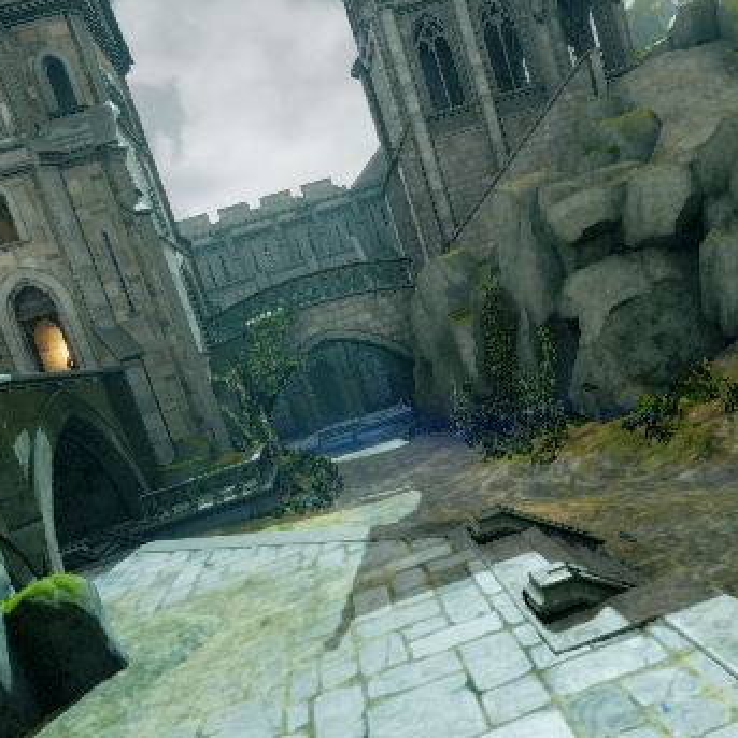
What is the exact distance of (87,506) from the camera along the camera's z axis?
2232 cm

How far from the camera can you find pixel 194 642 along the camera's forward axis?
32.0 ft

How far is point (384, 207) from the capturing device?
50873mm

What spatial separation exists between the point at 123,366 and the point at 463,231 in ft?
49.5

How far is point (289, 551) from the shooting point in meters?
13.1

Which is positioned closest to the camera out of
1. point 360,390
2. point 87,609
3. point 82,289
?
point 87,609

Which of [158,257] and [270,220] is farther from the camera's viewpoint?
[270,220]

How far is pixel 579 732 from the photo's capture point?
5.11m

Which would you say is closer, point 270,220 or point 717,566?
point 717,566

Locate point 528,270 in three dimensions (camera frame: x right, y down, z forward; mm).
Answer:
(5409, -3233, 23149)

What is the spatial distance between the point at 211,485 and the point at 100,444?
337 centimetres

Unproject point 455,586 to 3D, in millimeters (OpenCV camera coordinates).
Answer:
(1155, 2890, 8814)

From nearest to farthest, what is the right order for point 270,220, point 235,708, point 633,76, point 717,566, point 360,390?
1. point 235,708
2. point 717,566
3. point 633,76
4. point 360,390
5. point 270,220

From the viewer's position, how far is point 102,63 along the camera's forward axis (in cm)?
2869

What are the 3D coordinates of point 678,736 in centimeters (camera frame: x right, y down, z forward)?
(228, 271, 471)

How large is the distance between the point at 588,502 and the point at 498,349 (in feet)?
38.5

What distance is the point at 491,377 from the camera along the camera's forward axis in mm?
25267

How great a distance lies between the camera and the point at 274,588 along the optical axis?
441 inches

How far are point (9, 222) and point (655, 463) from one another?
94.2 ft

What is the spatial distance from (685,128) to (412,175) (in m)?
11.9

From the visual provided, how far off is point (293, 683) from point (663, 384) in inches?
575

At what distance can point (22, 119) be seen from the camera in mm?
24615

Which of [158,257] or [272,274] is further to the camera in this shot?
[272,274]
